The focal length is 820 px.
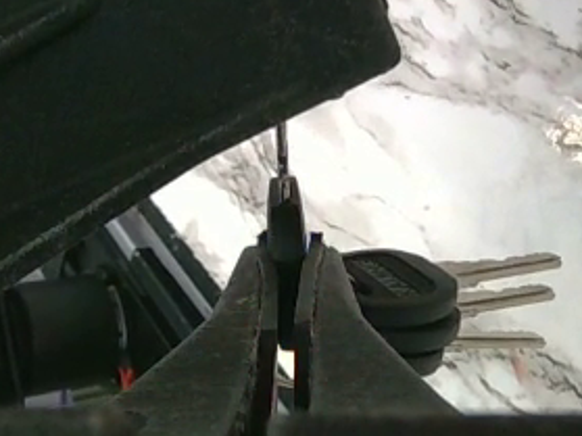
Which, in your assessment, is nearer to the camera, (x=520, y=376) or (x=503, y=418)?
(x=503, y=418)

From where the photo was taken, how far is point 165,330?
44.9 centimetres

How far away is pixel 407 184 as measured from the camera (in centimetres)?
31.0

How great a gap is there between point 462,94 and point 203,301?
197 mm

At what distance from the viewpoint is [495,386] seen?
11.28 inches

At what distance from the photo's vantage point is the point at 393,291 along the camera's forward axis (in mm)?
166

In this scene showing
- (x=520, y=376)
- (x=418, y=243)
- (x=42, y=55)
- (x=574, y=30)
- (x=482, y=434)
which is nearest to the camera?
(x=482, y=434)

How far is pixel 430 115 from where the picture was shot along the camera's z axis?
11.72 inches

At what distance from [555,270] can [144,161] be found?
0.19m

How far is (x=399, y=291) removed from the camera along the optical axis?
167 mm

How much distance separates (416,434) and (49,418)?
1.6cm

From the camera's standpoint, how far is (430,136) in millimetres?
299

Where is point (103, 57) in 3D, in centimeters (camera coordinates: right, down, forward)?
(-2.1, -1.8, 9.3)

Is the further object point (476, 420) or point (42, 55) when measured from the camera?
point (42, 55)

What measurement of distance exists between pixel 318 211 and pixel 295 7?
261 mm

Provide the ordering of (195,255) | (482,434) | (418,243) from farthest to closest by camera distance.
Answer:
(195,255)
(418,243)
(482,434)

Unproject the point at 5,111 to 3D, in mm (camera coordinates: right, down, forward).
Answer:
(-32, -12, 94)

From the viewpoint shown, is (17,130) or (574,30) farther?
(574,30)

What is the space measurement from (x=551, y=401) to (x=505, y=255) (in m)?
0.05

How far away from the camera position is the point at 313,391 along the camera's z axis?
0.279 feet

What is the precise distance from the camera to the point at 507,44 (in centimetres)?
26.9

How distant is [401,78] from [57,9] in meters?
0.23

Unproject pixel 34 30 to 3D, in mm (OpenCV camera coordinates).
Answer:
(-28, -20, 89)
